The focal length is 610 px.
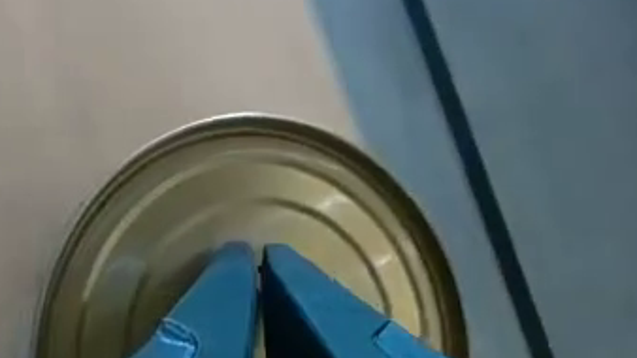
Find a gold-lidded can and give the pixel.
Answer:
[255, 191]

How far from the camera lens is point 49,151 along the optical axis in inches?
10.22

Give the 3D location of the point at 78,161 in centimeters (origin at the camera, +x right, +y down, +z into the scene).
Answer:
(-10.9, -0.8, 26.6)

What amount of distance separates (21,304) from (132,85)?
0.113 metres

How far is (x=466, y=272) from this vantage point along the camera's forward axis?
1.476 metres

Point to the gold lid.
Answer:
(174,213)

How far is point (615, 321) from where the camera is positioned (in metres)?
1.714

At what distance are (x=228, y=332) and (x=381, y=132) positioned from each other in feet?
4.513

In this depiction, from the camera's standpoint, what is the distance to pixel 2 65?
256mm

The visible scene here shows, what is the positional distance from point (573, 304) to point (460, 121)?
53.8cm

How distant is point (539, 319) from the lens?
5.150 ft

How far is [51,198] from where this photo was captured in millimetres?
256

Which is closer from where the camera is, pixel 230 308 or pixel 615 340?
pixel 230 308

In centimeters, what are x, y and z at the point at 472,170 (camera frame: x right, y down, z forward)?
(36.0, -2.1, 156.0)

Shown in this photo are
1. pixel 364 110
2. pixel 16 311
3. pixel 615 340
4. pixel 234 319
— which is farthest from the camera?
pixel 615 340

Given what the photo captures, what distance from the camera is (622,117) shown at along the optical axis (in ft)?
6.307

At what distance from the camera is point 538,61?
1782 mm

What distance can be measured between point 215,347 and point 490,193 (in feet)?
5.140

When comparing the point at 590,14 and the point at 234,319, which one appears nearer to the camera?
the point at 234,319
